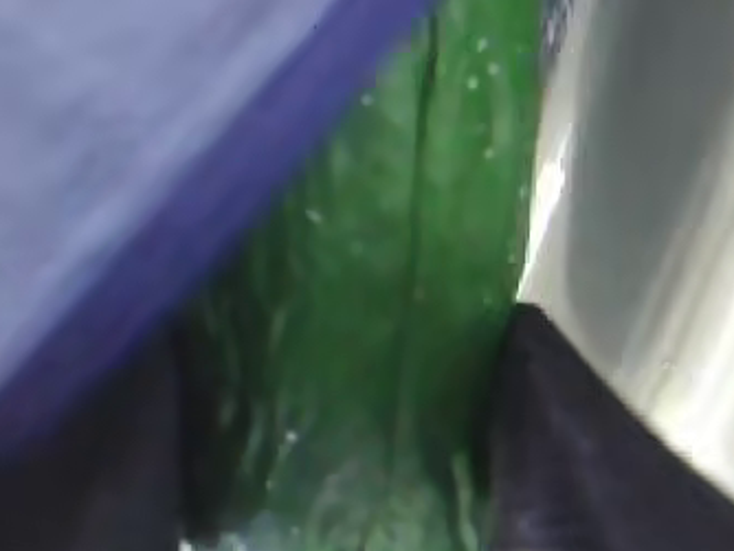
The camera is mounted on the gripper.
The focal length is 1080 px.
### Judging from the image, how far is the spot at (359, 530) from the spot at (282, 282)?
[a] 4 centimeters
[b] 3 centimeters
[b]

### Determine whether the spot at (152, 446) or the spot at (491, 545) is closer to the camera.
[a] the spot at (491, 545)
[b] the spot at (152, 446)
[b]

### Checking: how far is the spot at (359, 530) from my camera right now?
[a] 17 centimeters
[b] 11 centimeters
[b]

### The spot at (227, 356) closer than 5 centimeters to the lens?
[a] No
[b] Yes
[a]

